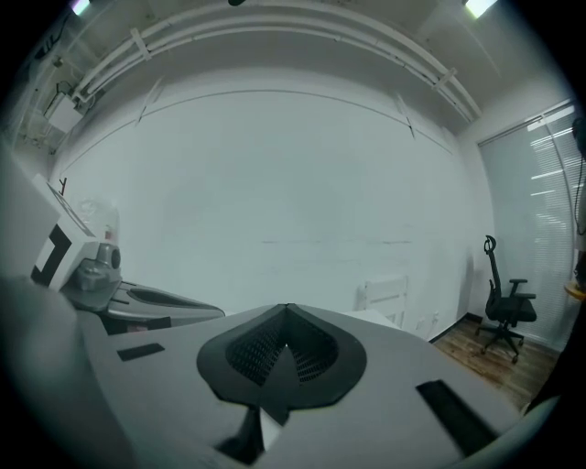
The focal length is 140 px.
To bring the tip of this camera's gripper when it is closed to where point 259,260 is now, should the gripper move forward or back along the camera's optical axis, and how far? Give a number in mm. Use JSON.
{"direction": "forward", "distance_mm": 555}

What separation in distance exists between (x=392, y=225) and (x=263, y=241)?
2.547 ft

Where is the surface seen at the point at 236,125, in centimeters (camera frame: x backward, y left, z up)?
(-67.0, 33.3, 65.6)

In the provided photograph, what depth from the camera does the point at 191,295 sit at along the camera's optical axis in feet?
1.98

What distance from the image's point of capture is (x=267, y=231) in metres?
0.67

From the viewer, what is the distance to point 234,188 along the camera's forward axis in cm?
66.0

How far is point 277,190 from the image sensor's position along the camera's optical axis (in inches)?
26.96

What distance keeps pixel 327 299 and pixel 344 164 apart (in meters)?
0.77

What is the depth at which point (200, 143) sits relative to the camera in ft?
2.10

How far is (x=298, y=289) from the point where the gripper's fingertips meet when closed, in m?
0.61

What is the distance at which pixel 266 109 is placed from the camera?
0.69 metres

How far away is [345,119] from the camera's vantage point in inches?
29.45

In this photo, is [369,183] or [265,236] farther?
[369,183]

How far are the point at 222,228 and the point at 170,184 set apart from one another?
43.1cm

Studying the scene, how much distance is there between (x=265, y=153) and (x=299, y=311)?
2.582ft

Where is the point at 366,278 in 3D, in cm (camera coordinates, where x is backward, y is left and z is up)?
(-71.5, -43.0, -26.0)

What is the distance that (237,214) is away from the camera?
65.8 centimetres

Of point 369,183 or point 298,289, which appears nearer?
point 298,289

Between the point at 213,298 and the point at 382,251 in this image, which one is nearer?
the point at 213,298

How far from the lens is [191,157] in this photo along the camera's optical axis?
0.63 metres

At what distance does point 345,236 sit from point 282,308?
0.68 m

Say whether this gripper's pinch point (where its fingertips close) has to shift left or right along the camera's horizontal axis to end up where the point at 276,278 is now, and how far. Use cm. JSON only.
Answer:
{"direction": "left", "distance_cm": 6.8}

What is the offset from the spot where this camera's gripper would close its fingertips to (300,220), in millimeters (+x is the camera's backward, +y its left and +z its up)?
(-585, -51, 121)

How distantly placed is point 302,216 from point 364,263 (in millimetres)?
441

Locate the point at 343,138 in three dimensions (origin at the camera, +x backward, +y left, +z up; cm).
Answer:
(-73.8, -32.6, 60.0)
